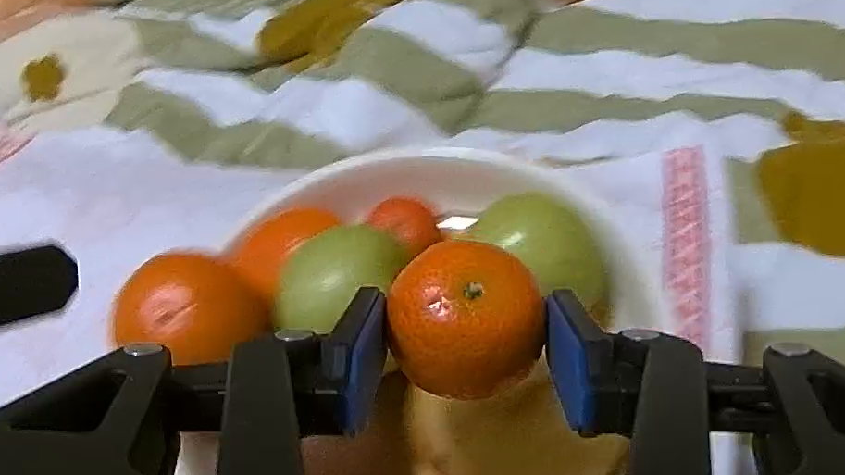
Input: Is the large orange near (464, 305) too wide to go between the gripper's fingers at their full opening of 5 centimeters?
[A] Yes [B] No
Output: [B]
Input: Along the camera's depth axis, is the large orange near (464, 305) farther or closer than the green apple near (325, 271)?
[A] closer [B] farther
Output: [A]
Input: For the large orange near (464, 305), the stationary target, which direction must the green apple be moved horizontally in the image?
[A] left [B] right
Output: [B]
